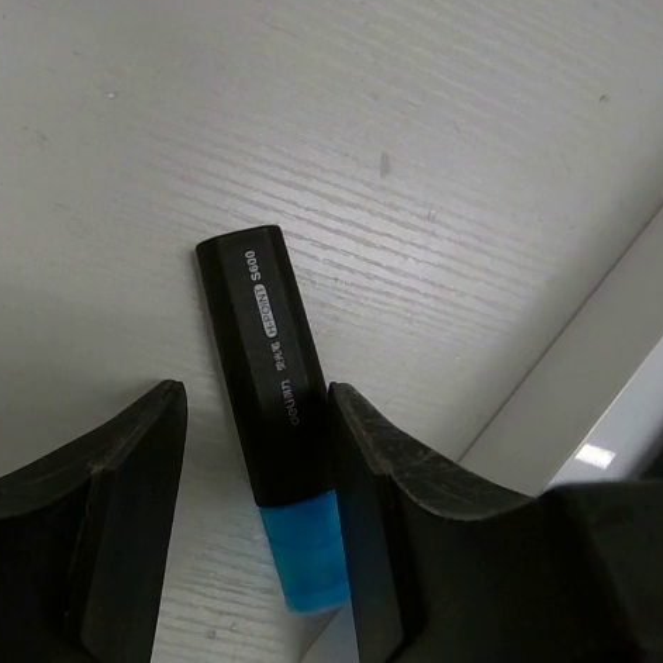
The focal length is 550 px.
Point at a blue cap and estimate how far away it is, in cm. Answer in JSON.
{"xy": [306, 553], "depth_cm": 14.5}
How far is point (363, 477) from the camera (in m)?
0.09
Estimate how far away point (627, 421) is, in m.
0.18
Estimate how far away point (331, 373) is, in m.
0.16
